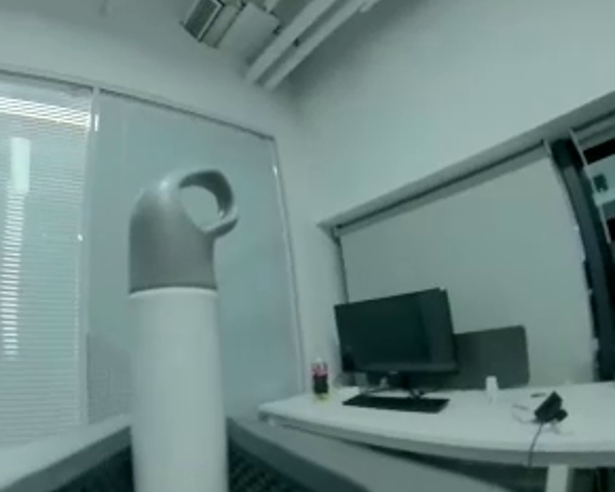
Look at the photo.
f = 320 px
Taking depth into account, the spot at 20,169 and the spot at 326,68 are 1.92 m apart.
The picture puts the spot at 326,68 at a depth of 2.07 m.
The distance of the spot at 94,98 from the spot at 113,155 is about 0.32 m.
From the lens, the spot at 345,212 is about 1.92 m away.
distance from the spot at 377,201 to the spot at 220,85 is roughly 1.15 m
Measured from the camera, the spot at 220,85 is 1.81 m away.
